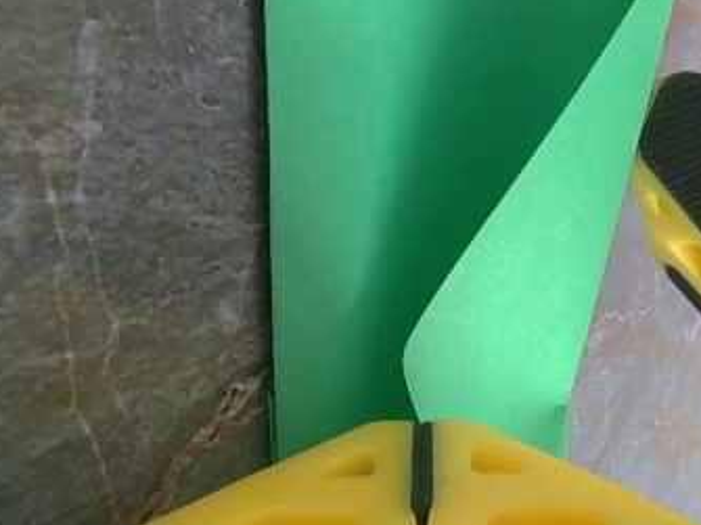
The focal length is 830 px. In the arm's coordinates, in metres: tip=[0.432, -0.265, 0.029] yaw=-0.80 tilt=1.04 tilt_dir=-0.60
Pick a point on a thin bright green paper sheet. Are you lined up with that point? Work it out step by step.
Thin bright green paper sheet: at (465, 36)
Where the gripper would land, going straight down: (320, 425)
Error right in the image ~ 0.023 m
Error up in the image ~ 0.045 m
Image right, in the arm's axes = (cos(yaw), sin(yaw)) = (cos(-0.80), sin(-0.80)) = (0.697, -0.717)
Image up, in the arm's axes = (-sin(yaw), cos(yaw)) = (0.717, 0.697)
Move = error right * image right + error up * image up = 0.023 * (0.697, -0.717) + 0.045 * (0.717, 0.697) = (0.048, 0.015) m
Target = tip + move = (0.432, -0.265) + (0.048, 0.015) = (0.480, -0.250) m
Length of the move = sqrt(0.048**2 + 0.015**2) = 0.050 m
Lined up (within 0.02 m)? 0.050 >= 0.02, so no
